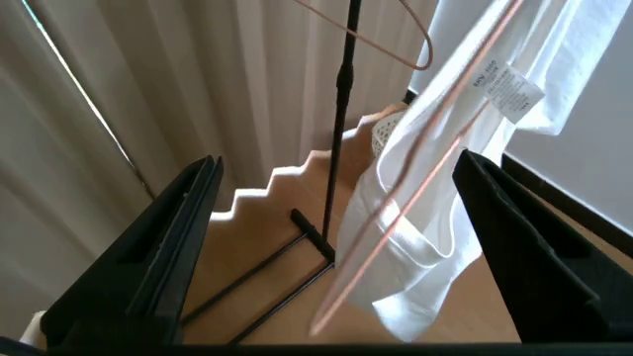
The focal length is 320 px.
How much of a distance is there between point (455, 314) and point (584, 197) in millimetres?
731

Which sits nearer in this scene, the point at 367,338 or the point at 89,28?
the point at 89,28

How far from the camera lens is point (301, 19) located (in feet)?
2.893

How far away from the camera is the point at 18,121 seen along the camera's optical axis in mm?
615

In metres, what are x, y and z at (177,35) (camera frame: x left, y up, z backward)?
(0.298, 0.315, -0.700)

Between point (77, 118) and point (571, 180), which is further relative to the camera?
point (571, 180)

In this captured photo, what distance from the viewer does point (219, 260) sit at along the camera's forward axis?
1.225 m

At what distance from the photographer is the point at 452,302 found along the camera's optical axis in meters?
1.157

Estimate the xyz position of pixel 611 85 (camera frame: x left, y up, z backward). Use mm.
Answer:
(-963, 300, -1027)

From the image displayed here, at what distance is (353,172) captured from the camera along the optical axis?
1506mm

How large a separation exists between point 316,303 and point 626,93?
1222mm

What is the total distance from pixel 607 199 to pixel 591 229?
16.0 centimetres

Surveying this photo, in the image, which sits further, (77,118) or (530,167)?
(530,167)

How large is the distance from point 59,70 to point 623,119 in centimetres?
157.0

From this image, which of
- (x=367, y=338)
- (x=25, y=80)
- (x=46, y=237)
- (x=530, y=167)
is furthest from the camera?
(x=530, y=167)

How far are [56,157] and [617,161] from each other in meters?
1.703

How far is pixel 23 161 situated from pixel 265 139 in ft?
2.160

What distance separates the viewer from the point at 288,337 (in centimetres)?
107.9

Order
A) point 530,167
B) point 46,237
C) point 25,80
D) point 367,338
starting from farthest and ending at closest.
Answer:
point 530,167 > point 367,338 > point 46,237 > point 25,80

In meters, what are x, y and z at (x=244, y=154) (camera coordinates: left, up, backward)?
(0.241, 0.084, -1.131)

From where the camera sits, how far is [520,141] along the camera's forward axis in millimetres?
1367

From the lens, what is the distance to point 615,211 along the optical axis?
3.990 feet

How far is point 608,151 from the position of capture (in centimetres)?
113.3
